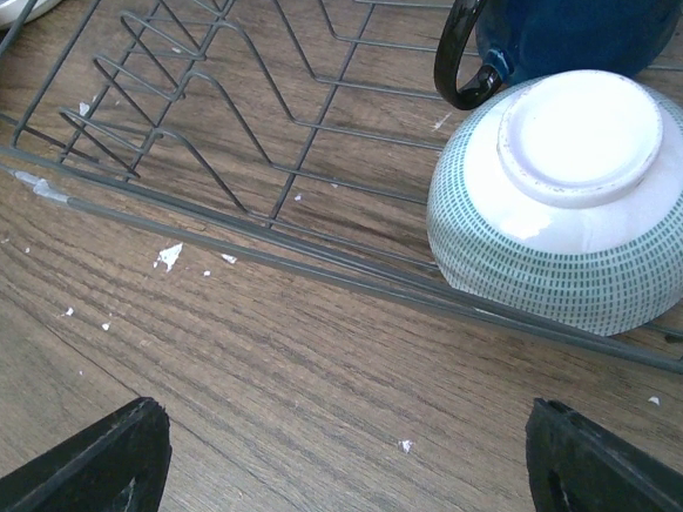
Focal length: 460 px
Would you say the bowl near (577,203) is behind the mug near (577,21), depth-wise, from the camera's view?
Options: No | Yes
No
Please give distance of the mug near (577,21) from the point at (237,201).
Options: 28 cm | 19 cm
19 cm
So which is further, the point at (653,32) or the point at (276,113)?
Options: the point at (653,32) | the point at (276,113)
the point at (276,113)
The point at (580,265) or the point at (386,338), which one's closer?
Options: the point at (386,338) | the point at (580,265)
the point at (580,265)
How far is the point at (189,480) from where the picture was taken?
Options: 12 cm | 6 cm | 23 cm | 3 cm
23 cm
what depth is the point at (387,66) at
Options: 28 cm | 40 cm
28 cm
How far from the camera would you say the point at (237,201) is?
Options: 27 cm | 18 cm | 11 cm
27 cm
